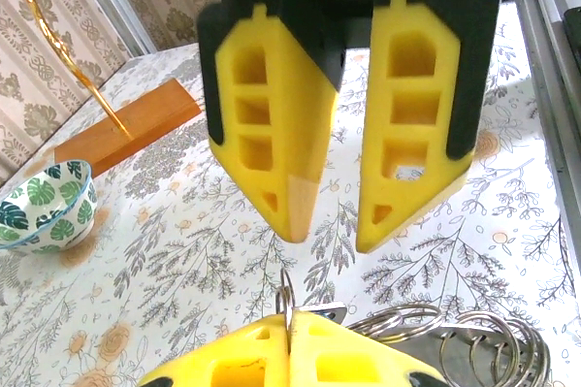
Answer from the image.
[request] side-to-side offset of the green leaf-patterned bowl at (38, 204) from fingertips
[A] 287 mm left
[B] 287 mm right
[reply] [A] 287 mm left
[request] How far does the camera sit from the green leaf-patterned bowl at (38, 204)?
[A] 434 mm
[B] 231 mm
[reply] [A] 434 mm
